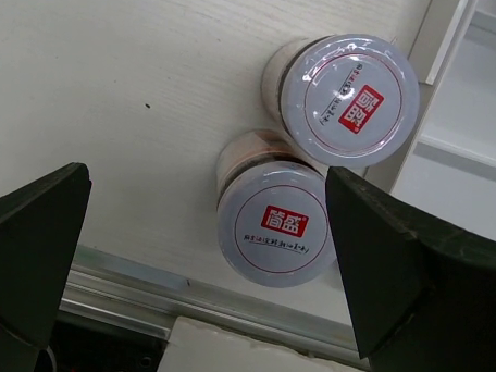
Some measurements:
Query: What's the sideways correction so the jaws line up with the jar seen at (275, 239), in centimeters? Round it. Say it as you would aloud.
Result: Three centimetres right.
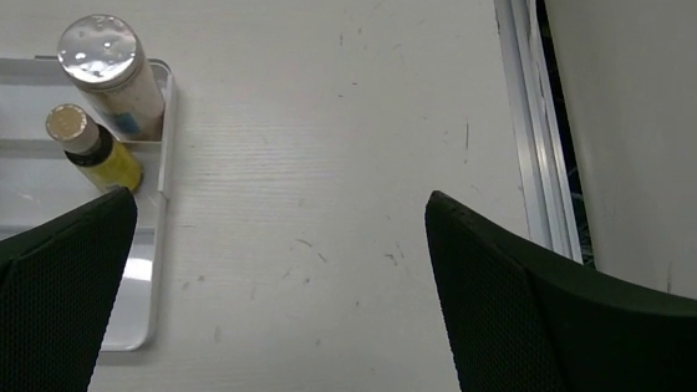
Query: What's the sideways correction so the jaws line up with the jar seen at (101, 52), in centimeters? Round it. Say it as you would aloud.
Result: Fourteen centimetres left.
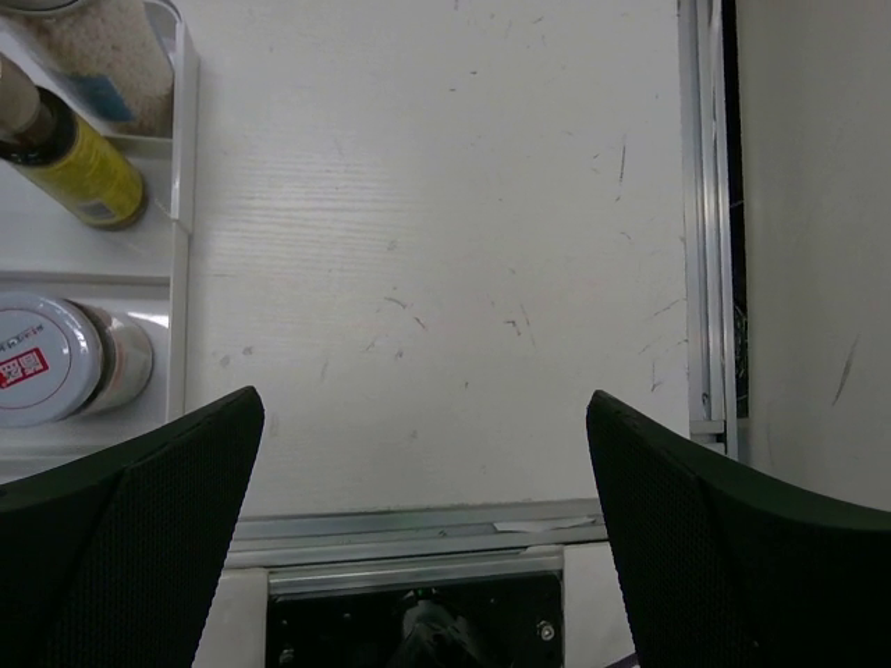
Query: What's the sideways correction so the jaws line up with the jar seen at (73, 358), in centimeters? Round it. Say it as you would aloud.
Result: Sixteen centimetres left.
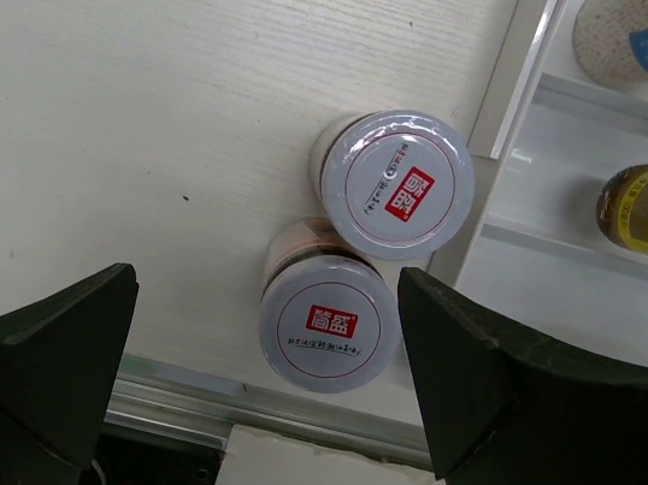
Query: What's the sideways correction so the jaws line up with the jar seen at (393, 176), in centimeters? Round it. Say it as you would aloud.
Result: Five centimetres right.
